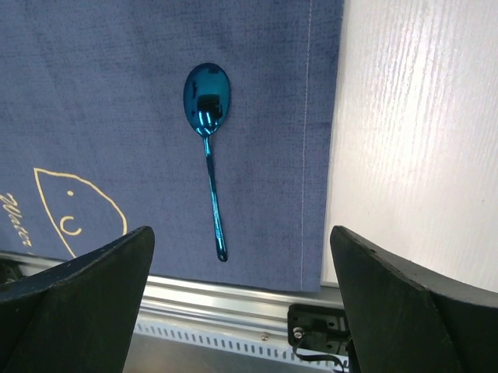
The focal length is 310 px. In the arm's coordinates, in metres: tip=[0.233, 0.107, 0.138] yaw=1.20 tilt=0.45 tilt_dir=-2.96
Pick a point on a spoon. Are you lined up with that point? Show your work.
Spoon: pixel (206, 91)
Spot straight below the gripper: (279, 145)
Offset right in the image ~ -0.060 m
Offset up in the image ~ 0.041 m
Image right, in the arm's axes = (cos(yaw), sin(yaw)) = (cos(1.20), sin(1.20)) = (0.362, 0.932)
Image up, in the arm's axes = (-sin(yaw), cos(yaw)) = (-0.932, 0.362)
Move = offset right * image right + offset up * image up = -0.060 * (0.362, 0.932) + 0.041 * (-0.932, 0.362) = (-0.060, -0.041) m
Target = tip + move = (0.233, 0.107) + (-0.060, -0.041) = (0.173, 0.066) m
Length of the move = sqrt((-0.060)**2 + (-0.041)**2) = 0.073 m
Lined up (within 0.02 m)? 0.073 >= 0.02, so no
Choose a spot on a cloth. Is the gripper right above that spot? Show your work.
Cloth: pixel (103, 151)
Spot straight below the gripper: (279, 145)
Offset right in the image ~ -0.178 m
Offset up in the image ~ -0.025 m
Image right, in the arm's axes = (cos(yaw), sin(yaw)) = (cos(1.20), sin(1.20)) = (0.362, 0.932)
Image up, in the arm's axes = (-sin(yaw), cos(yaw)) = (-0.932, 0.362)
Move = offset right * image right + offset up * image up = -0.178 * (0.362, 0.932) + (-0.025) * (-0.932, 0.362) = (-0.041, -0.175) m
Target = tip + move = (0.233, 0.107) + (-0.041, -0.175) = (0.192, -0.068) m
Length of the move = sqrt((-0.041)**2 + (-0.175)**2) = 0.180 m
Lined up (within 0.02 m)? 0.180 >= 0.02, so no
